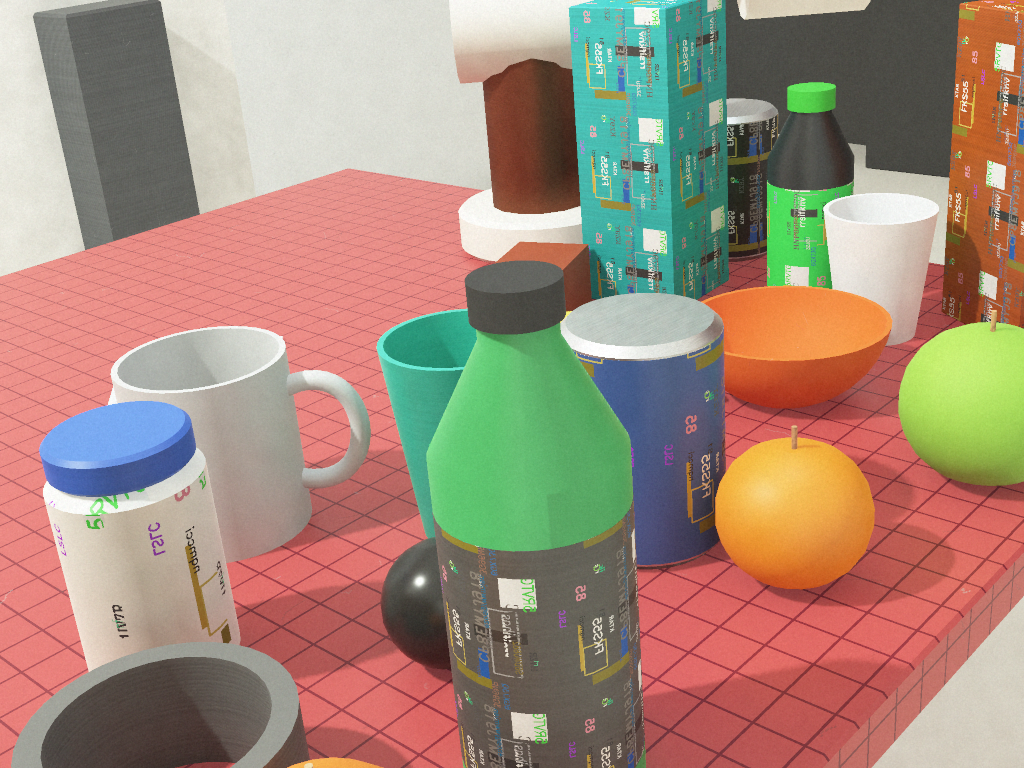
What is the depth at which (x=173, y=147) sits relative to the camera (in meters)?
1.743

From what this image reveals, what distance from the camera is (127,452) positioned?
0.478 metres

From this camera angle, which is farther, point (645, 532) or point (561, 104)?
point (561, 104)

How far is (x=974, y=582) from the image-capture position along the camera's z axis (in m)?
0.549

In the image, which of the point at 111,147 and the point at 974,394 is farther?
the point at 111,147

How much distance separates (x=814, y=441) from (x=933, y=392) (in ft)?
0.280

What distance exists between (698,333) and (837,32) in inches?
139.98

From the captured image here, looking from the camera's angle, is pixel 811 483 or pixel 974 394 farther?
pixel 974 394

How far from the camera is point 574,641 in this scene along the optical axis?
1.311ft

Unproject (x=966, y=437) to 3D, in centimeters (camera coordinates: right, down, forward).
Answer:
(21.1, 2.5, 58.9)

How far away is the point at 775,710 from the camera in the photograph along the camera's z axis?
0.482 metres

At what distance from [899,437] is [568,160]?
405 millimetres

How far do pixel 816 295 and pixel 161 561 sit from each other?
44.3 cm

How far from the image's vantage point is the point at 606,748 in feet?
1.383

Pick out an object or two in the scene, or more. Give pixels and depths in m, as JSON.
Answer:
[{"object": "box", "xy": [652, 144], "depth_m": 0.833}, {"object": "bottle", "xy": [536, 540], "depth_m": 0.383}]

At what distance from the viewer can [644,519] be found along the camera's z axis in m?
0.564

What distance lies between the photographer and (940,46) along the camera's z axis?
3.368 m

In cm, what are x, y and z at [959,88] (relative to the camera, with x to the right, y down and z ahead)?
(27.2, -18.0, 77.3)
